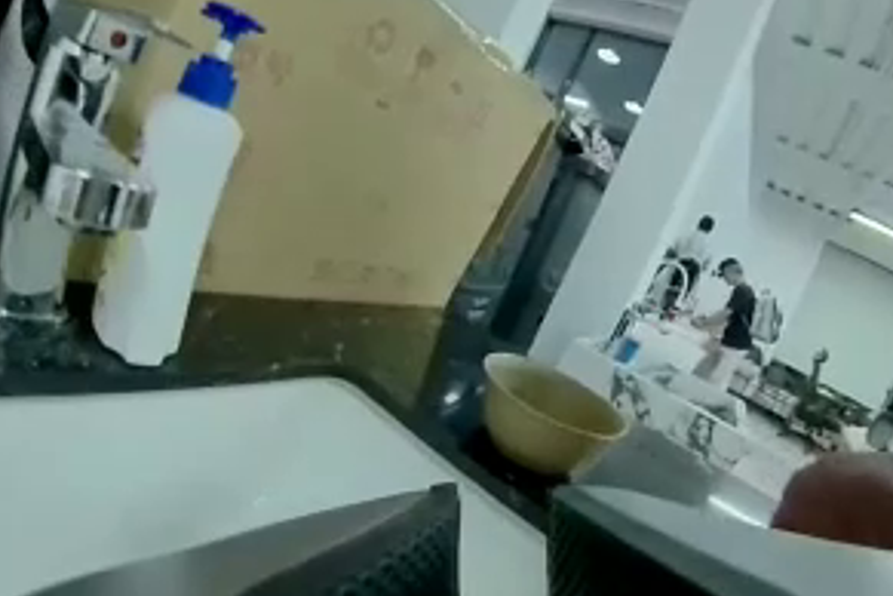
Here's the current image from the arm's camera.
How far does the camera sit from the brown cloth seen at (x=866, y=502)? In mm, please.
133 mm
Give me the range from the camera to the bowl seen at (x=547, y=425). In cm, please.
30.2 cm
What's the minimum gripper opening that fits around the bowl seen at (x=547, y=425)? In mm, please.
93 mm
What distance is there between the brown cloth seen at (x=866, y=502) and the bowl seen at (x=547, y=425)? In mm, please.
199 mm
